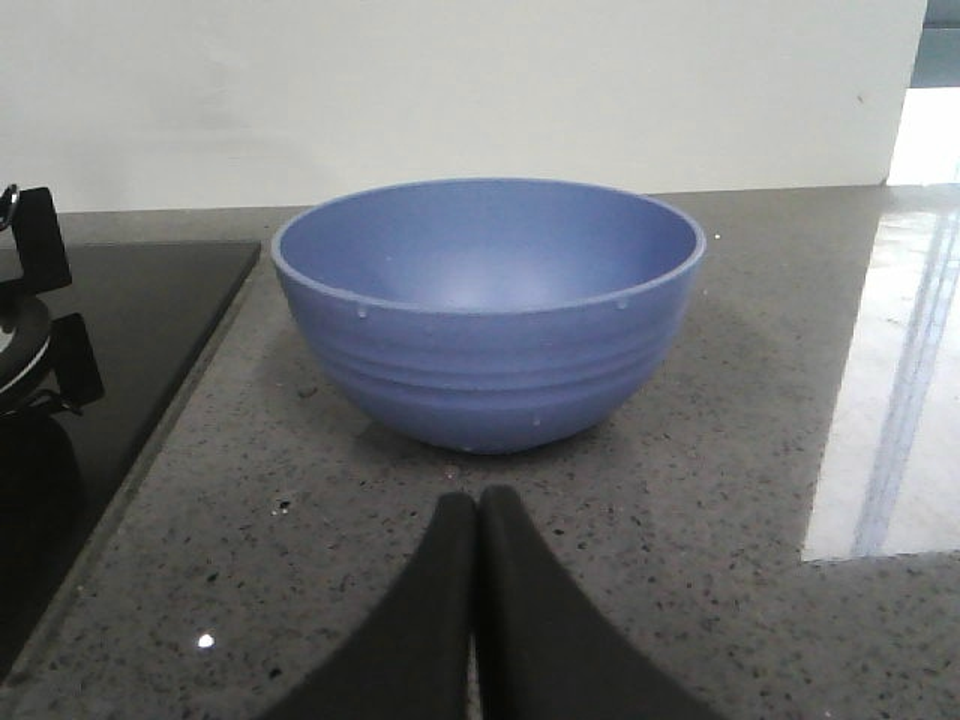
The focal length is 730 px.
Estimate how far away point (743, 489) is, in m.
0.243
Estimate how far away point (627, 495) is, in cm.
24.1
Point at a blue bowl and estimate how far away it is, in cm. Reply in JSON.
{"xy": [489, 323], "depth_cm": 19.5}
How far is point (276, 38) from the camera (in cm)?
53.0
